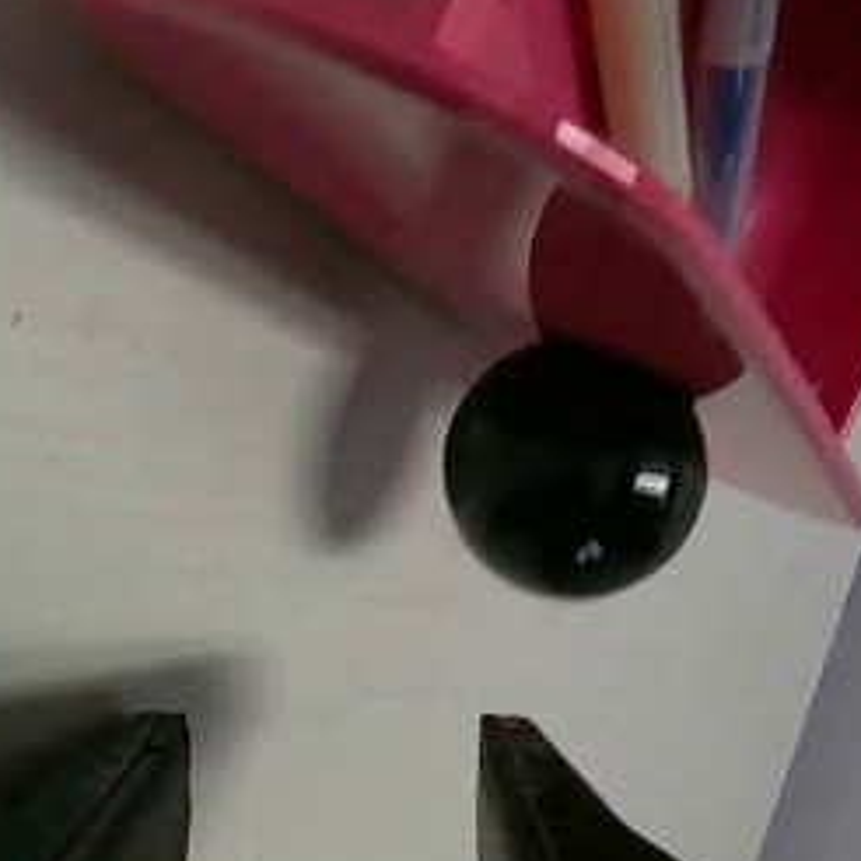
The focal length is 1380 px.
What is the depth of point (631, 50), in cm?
15.9
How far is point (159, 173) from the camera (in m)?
0.124
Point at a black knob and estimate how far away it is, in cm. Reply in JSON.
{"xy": [579, 453], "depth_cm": 14.9}
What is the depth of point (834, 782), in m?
0.672
